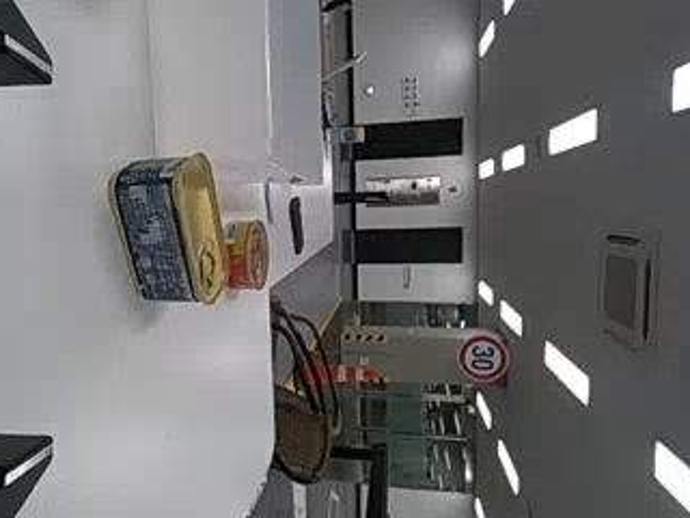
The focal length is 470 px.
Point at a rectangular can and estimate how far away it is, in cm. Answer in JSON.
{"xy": [164, 203], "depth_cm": 30.3}
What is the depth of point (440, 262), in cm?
807.4
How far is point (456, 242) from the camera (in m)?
7.964
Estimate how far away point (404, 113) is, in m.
7.731
